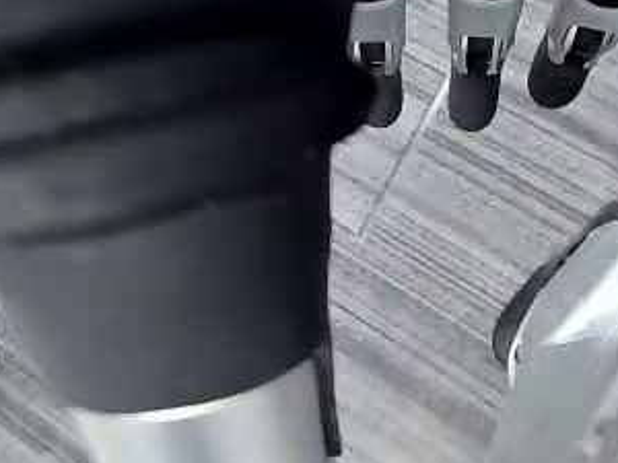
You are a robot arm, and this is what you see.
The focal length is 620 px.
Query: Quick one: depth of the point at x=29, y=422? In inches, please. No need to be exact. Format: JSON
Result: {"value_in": 30}
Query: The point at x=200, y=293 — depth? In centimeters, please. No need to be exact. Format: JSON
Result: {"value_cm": 5}
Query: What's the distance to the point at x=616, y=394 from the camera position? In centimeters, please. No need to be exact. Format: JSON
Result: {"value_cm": 12}
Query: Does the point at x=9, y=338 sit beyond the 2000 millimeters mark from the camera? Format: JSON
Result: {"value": false}
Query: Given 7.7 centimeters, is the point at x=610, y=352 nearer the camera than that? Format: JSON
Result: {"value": false}
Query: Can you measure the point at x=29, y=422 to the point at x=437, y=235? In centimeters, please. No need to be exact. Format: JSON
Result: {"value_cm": 52}
